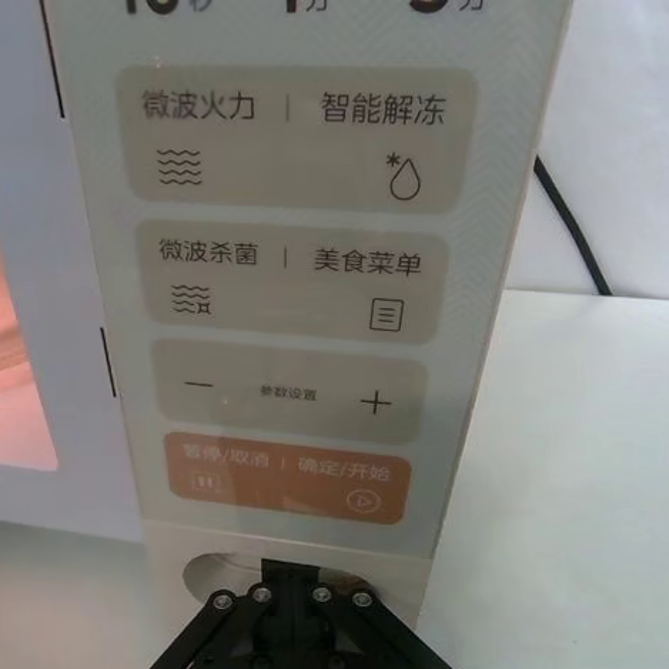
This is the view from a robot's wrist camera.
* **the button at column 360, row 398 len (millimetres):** 58
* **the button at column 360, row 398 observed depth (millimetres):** 120
